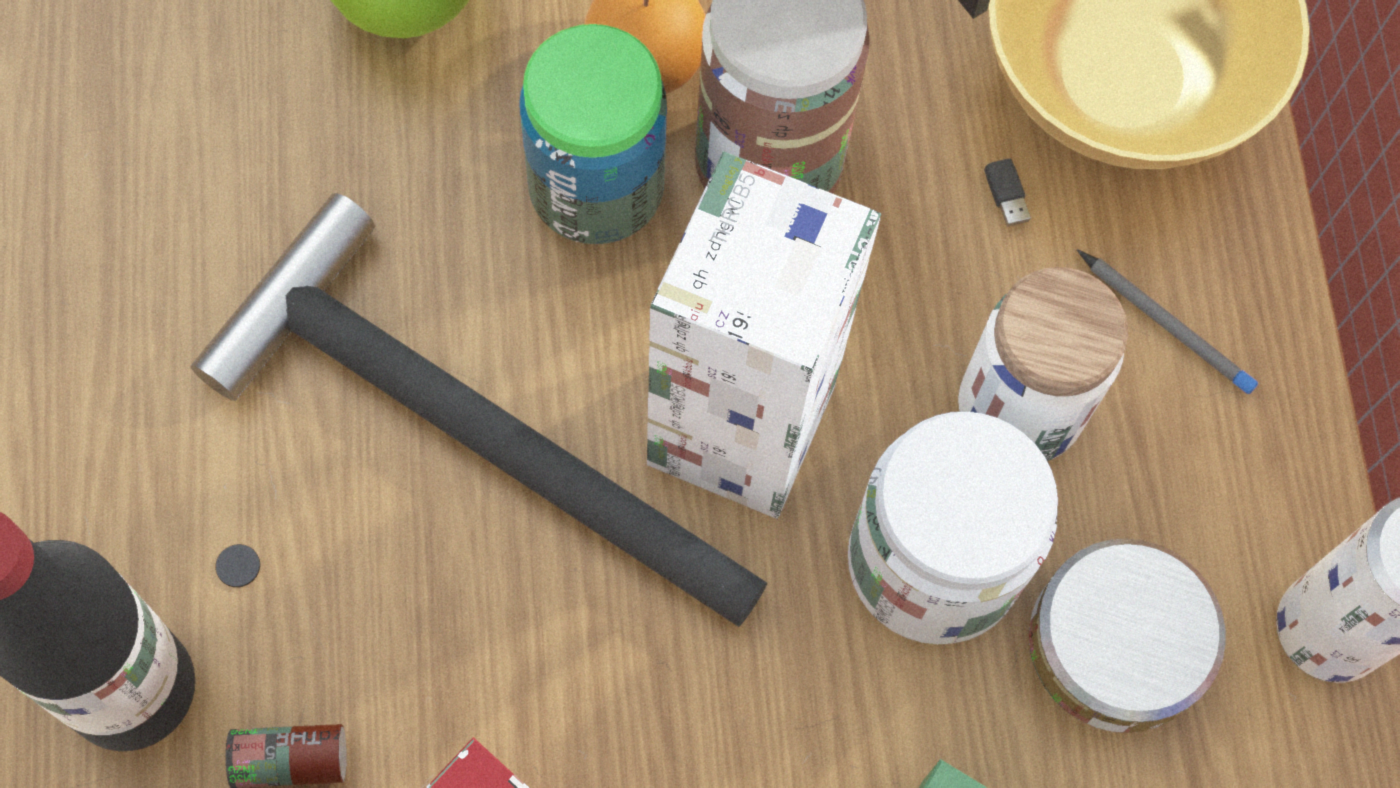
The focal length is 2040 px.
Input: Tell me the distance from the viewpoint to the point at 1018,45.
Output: It's 104.1 cm away.
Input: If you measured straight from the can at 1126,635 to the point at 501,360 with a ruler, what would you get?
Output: Roughly 32.4 cm in a straight line.
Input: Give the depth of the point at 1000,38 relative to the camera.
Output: It's roughly 101.8 cm from the lens.
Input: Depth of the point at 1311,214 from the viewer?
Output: Roughly 103.5 cm.
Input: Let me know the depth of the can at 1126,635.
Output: I'd say 92.0 cm.
